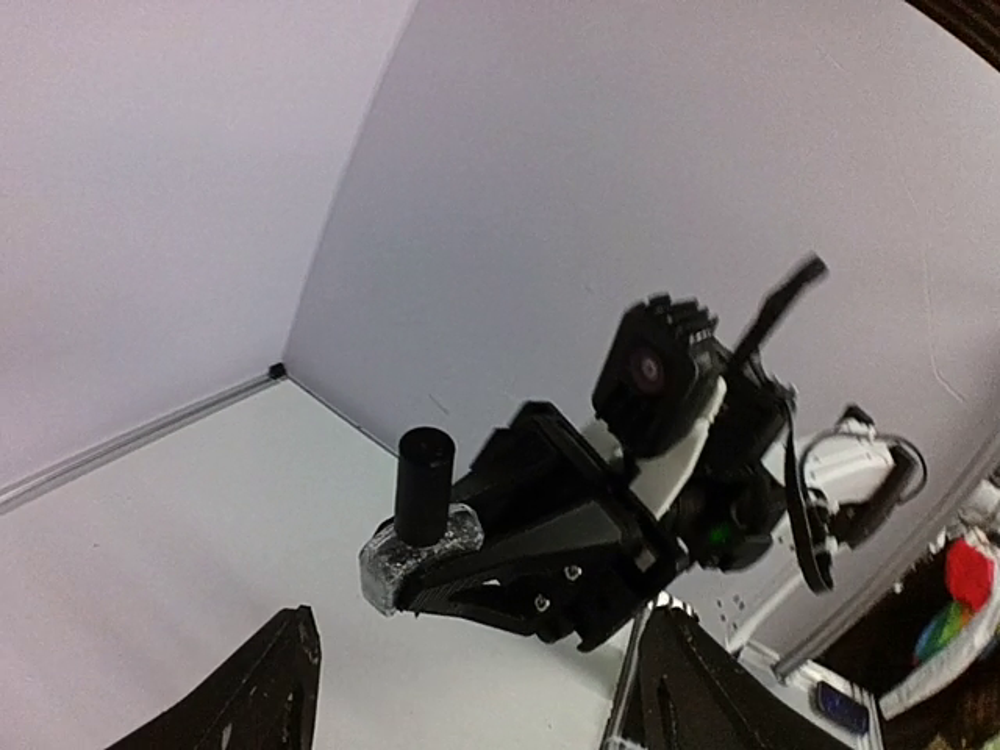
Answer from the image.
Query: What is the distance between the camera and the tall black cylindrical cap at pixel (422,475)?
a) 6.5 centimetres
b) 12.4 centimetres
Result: b) 12.4 centimetres
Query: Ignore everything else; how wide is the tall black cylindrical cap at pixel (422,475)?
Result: 1.3 centimetres
